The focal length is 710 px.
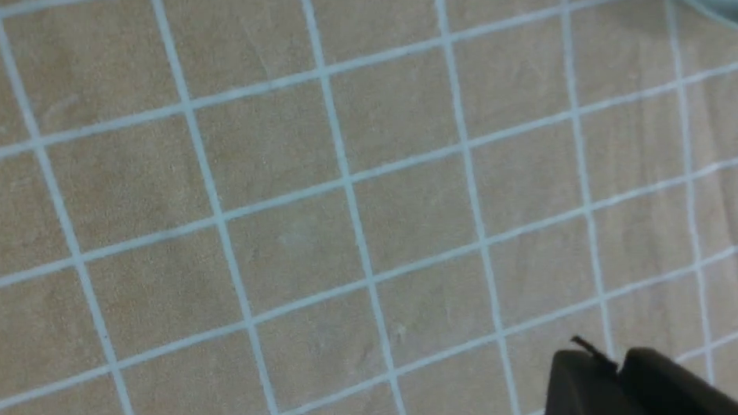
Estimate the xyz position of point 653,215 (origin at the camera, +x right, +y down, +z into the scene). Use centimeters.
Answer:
(12.5, 0.4, 31.9)

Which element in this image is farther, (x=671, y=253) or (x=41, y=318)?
(x=671, y=253)

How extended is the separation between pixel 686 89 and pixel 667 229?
61 millimetres

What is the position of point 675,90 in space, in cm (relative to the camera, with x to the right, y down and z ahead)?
(13.1, -5.0, 31.4)

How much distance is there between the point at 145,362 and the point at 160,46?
0.107 metres

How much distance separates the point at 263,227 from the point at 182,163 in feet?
0.120

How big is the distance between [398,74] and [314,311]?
93 mm

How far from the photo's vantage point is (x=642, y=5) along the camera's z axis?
11.79 inches

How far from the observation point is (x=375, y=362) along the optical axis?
0.274 metres

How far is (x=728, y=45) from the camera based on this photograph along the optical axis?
32.1 cm

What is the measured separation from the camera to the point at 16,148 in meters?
0.215

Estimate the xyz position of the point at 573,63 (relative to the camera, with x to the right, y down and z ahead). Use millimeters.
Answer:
(82, -58, 291)

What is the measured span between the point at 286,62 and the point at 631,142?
0.512ft

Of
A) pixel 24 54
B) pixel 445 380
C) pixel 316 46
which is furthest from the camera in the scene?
pixel 445 380

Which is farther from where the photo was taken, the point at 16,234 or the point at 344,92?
the point at 344,92

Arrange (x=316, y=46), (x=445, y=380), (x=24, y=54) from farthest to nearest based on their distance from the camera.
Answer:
1. (x=445, y=380)
2. (x=316, y=46)
3. (x=24, y=54)

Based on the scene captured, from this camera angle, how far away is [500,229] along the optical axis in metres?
0.289

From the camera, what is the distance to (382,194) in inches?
10.49

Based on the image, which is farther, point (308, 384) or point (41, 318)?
point (308, 384)

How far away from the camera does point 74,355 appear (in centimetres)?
23.0

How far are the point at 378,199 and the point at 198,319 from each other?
0.260 feet

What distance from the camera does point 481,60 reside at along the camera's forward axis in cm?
27.5

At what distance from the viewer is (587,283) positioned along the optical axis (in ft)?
1.016
